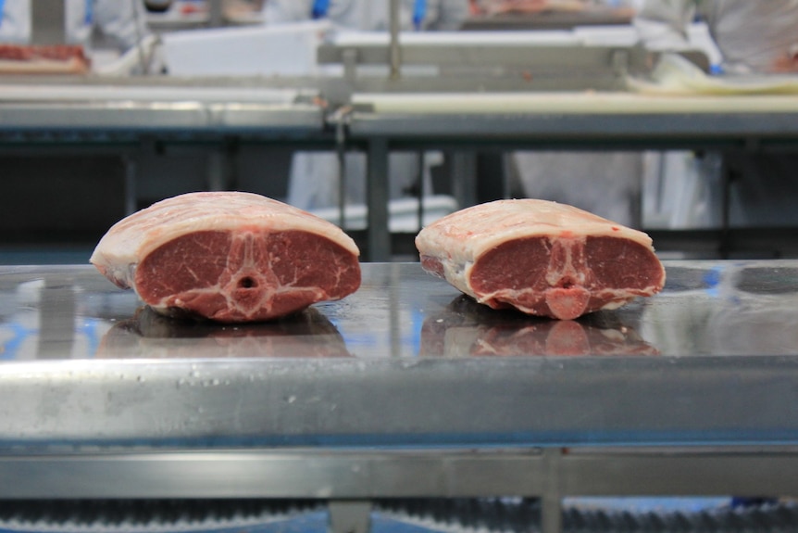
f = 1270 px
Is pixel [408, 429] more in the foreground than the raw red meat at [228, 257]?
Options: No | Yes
Yes
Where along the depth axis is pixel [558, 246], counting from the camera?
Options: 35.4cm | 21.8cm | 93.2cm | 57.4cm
93.2cm
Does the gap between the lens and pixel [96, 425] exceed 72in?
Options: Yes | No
No
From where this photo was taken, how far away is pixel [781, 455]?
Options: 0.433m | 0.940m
0.940m
